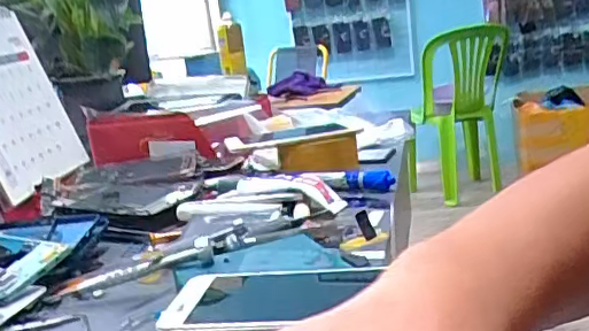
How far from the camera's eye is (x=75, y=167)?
823 millimetres

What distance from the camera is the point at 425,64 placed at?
2791mm

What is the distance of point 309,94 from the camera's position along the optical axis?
1.73 meters

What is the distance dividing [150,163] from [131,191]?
0.354 ft

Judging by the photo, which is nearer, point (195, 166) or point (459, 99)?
point (195, 166)

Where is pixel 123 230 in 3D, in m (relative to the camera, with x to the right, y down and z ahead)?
(-0.159, 0.061, 0.611)

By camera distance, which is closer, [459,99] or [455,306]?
[455,306]

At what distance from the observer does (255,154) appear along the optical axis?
0.79 m

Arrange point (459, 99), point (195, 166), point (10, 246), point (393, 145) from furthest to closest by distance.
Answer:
point (459, 99), point (393, 145), point (195, 166), point (10, 246)

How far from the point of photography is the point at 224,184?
0.70 m

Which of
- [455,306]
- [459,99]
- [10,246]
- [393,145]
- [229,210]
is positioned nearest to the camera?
[455,306]

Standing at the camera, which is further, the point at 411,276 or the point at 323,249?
the point at 323,249

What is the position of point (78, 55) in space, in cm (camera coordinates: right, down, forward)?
(-32.5, -16.4, 100.6)

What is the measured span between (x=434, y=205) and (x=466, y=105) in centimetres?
46.0

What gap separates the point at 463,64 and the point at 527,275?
2527 millimetres

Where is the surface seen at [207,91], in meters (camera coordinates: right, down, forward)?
(-0.130, -0.110, 0.992)

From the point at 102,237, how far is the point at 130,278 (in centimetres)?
14.7

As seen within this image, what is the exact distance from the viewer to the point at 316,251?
0.48m

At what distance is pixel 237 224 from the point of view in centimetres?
53.9

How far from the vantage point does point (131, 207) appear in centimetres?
63.3

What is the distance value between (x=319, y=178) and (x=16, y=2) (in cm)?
58.9

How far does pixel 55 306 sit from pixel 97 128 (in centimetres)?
46.9

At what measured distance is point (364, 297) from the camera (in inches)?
9.78
